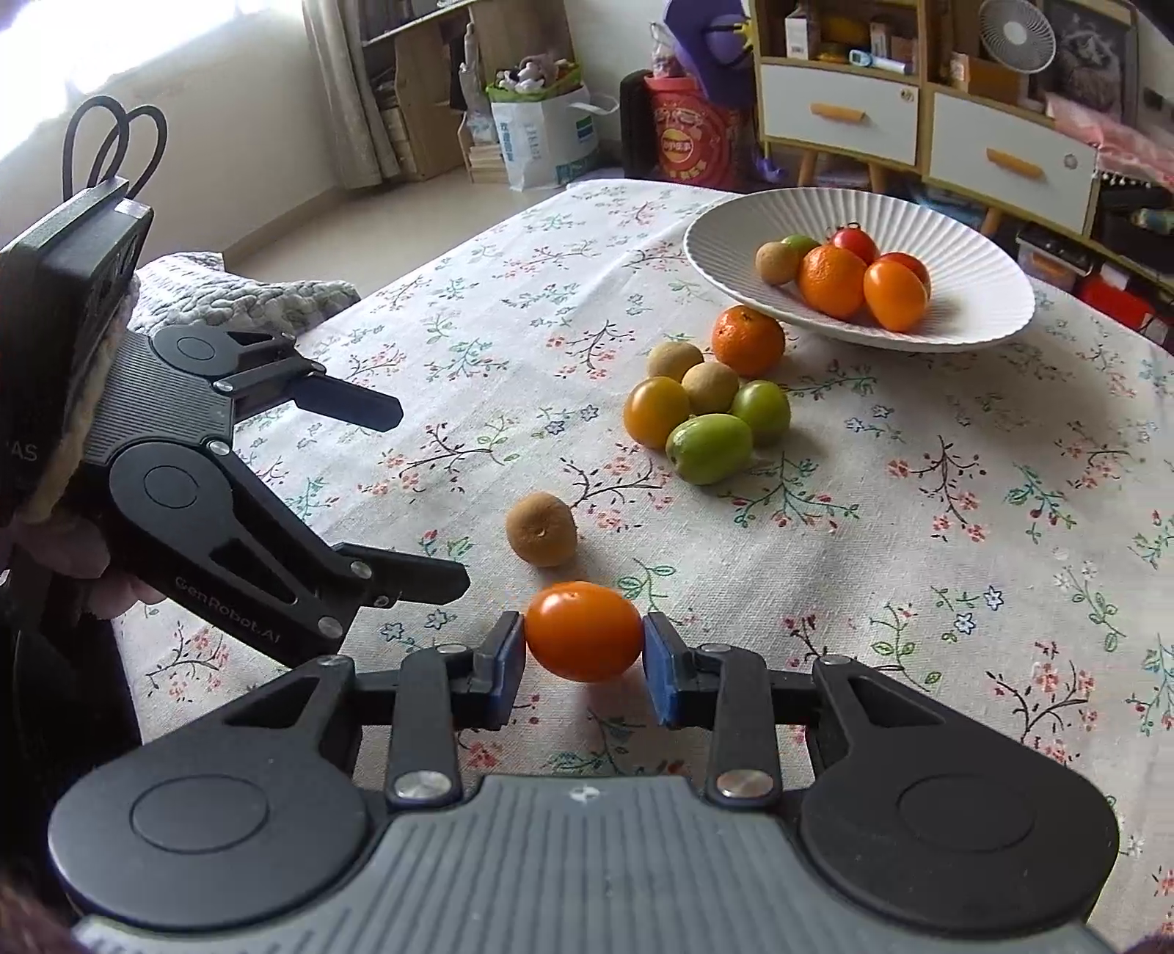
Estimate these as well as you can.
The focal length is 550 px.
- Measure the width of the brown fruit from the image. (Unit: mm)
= 25
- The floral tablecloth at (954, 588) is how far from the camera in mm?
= 168
